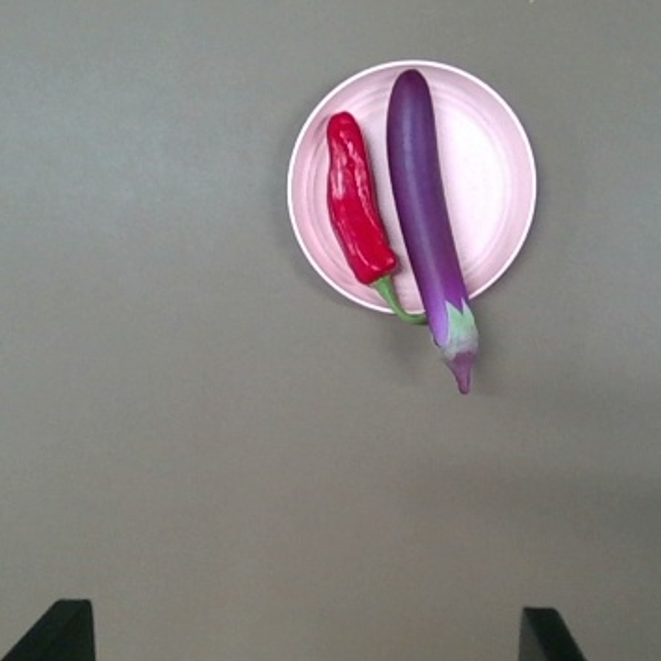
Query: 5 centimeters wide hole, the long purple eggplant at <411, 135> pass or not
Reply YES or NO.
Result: YES.
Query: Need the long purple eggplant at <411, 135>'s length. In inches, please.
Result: 9.7 inches.
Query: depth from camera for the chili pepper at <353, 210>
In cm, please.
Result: 57.2 centimeters.
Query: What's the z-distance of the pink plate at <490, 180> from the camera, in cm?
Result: 59.5 centimeters.
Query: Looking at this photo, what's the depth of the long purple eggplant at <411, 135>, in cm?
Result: 55.4 centimeters.
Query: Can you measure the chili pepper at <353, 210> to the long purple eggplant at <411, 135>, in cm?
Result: 7.2 centimeters.
